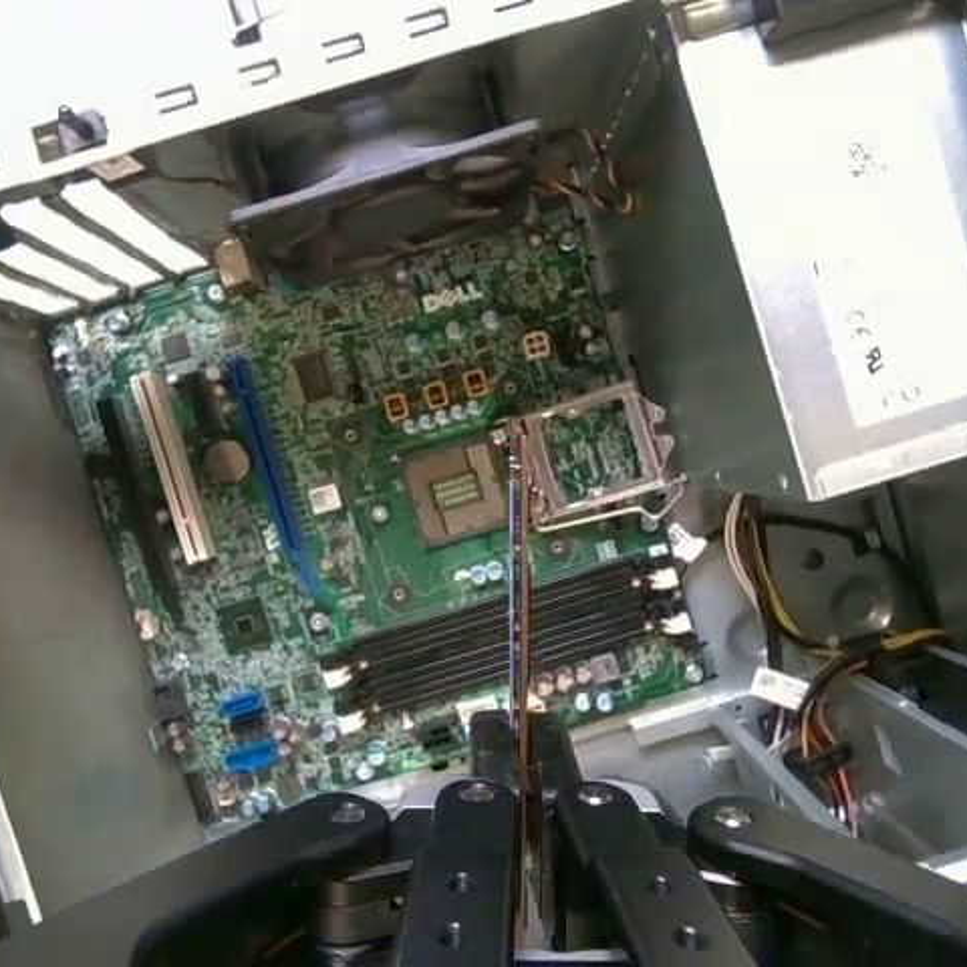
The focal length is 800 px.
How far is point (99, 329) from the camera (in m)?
0.358
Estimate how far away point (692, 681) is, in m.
0.365
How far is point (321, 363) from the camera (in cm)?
35.7
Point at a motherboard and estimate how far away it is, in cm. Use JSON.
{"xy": [293, 448], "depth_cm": 36.1}
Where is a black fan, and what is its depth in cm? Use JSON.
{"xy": [395, 166], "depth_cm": 21.5}
